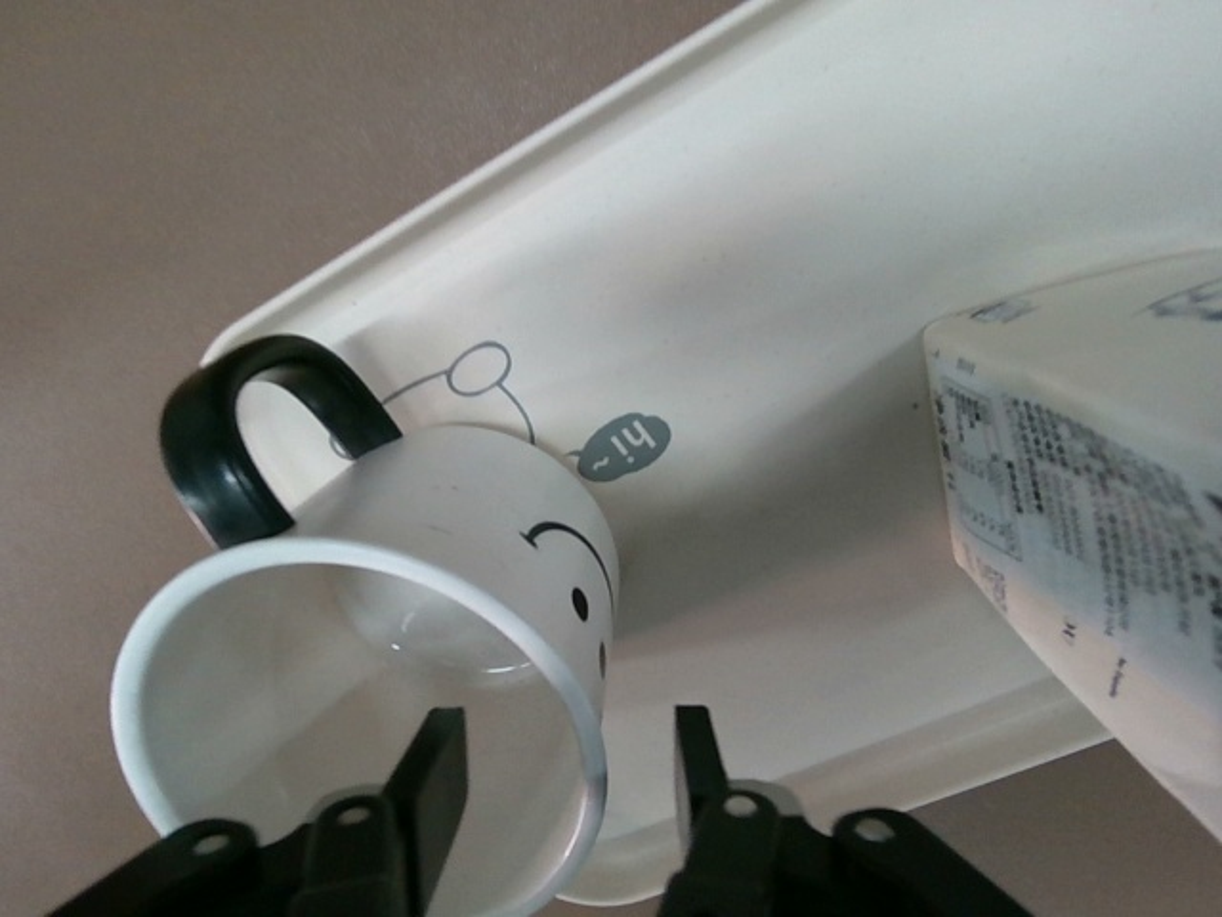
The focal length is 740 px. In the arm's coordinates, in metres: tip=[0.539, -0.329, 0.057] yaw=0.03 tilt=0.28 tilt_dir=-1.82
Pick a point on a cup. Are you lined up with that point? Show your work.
Cup: pixel (480, 575)
Spot straight below the gripper: (570, 746)
Error right in the picture ≈ -0.011 m
Error up in the picture ≈ 0.053 m
Picture right, in the arm's axes = (cos(yaw), sin(yaw)) = (cos(0.03), sin(0.03)) = (1.000, 0.030)
Picture up, in the arm's axes = (-sin(yaw), cos(yaw)) = (-0.030, 1.000)
Move = error right × picture right + error up × picture up = -0.011 × (1.000, 0.030) + 0.053 × (-0.030, 1.000) = (-0.013, 0.053) m
New position = tip + move = (0.539, -0.329) + (-0.013, 0.053) = (0.526, -0.276) m
Distance to move = √((-0.013)² + 0.053²) = 0.055 m
Lined up (within 0.02 m)? 0.055 ≥ 0.02, so no
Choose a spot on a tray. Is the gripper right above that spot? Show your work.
Tray: pixel (802, 251)
Spot straight below the gripper: (570, 746)
Error right in the picture ≈ 0.053 m
Error up in the picture ≈ 0.101 m
Picture right, in the arm's axes = (cos(yaw), sin(yaw)) = (cos(0.03), sin(0.03)) = (1.000, 0.030)
Picture up, in the arm's axes = (-sin(yaw), cos(yaw)) = (-0.030, 1.000)
Move = error right × picture right + error up × picture up = 0.053 × (1.000, 0.030) + 0.101 × (-0.030, 1.000) = (0.050, 0.103) m
New position = tip + move = (0.539, -0.329) + (0.050, 0.103) = (0.589, -0.226) m
Distance to move = √(0.050² + 0.103²) = 0.114 m
Lined up (within 0.02 m)? 0.114 ≥ 0.02, so no
